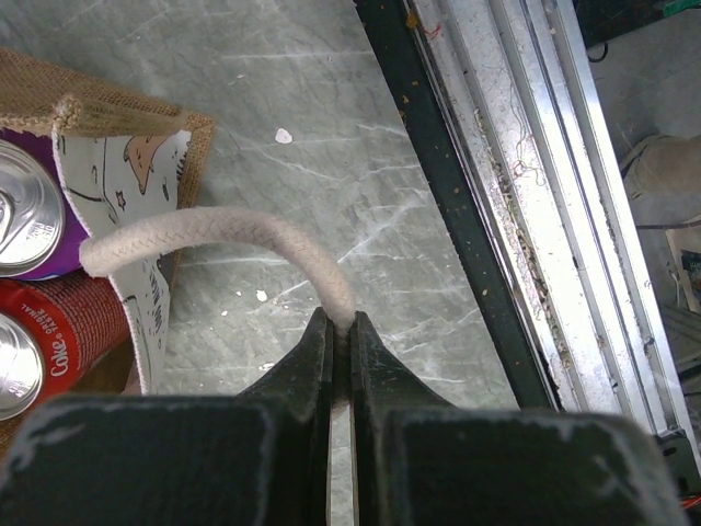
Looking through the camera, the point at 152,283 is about 21 cm away.
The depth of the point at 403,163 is 28 cm.
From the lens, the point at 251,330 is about 30 cm away.
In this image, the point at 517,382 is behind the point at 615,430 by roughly 29 cm.
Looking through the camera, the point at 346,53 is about 26 cm away.
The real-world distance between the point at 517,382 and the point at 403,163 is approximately 19 cm.
